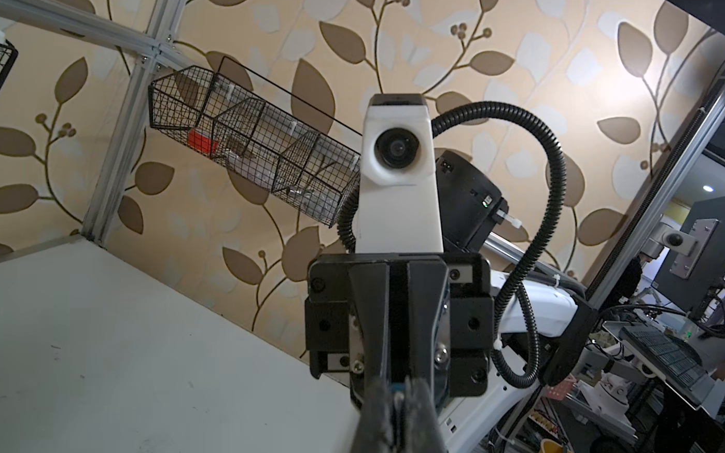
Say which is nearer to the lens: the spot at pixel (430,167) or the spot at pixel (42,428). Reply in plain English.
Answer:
The spot at pixel (430,167) is nearer.
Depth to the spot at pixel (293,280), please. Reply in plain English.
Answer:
Depth: 82.3 cm.
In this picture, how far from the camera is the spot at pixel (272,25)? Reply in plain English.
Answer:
Maybe 70.9 cm.
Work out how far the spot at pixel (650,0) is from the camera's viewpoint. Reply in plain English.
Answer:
55.9 cm or so.
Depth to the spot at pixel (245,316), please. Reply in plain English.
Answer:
The camera is 86.5 cm from the spot at pixel (245,316).
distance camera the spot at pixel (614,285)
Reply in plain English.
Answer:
I'd estimate 65.6 cm.
